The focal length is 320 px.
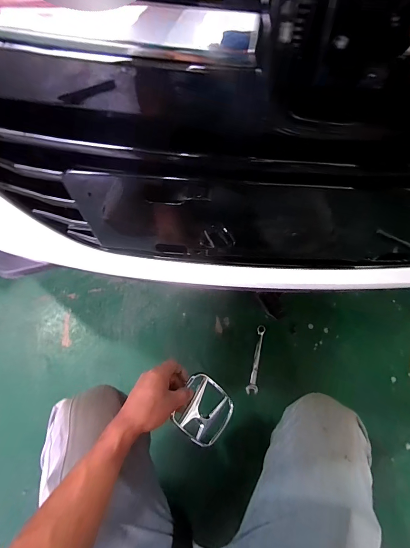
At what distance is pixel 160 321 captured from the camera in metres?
0.887

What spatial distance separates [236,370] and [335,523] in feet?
1.393

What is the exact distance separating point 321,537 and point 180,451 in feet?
1.384

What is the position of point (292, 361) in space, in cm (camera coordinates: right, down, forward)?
(23.4, 23.3, 85.0)

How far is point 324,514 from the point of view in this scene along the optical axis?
44.7cm

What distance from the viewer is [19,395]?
807 millimetres

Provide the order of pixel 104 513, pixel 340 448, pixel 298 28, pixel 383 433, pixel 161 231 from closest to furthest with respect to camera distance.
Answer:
pixel 298 28
pixel 104 513
pixel 340 448
pixel 161 231
pixel 383 433

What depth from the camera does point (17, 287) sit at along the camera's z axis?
91.7 centimetres

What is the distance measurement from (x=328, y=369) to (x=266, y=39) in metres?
0.840

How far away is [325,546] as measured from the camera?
1.392ft

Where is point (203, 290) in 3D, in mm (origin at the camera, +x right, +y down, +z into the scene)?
(-3, 48, 899)

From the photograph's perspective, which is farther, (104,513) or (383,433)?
(383,433)

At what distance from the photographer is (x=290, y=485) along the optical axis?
49.7 cm

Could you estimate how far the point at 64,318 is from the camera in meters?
0.887

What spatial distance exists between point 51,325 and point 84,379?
7.15 inches

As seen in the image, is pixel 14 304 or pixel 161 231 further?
pixel 14 304

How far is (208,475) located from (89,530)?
1.442 feet

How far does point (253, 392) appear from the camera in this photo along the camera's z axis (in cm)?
81.5

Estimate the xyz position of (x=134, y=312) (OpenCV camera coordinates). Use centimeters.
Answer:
(-19.6, 10.7, 89.2)

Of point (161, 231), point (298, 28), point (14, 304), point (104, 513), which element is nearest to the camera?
point (298, 28)

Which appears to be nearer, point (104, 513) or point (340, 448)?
point (104, 513)

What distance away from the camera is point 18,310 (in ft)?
2.921

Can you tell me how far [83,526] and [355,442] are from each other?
1.380 ft
